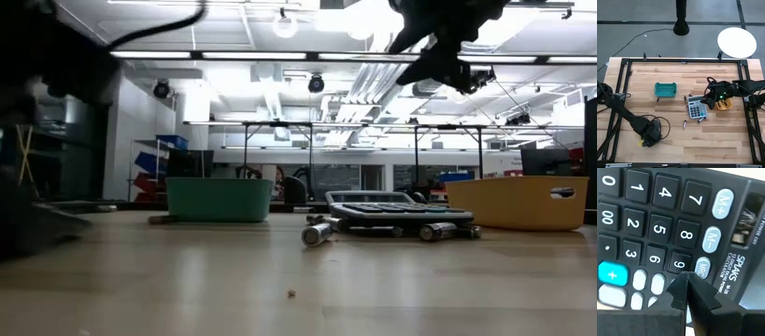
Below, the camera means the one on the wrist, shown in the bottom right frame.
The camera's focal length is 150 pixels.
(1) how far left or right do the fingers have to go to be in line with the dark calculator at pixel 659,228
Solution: Maybe 2.0 cm to the left.
